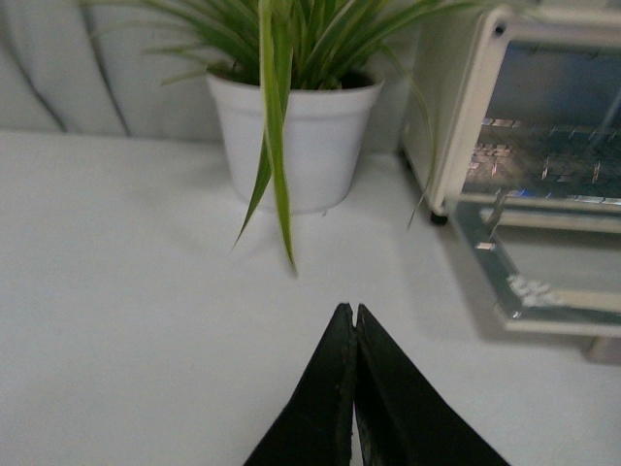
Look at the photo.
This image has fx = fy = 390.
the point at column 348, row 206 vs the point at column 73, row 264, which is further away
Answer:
The point at column 348, row 206.
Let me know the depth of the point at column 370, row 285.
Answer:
~33.4cm.
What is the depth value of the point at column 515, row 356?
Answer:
~27.8cm.
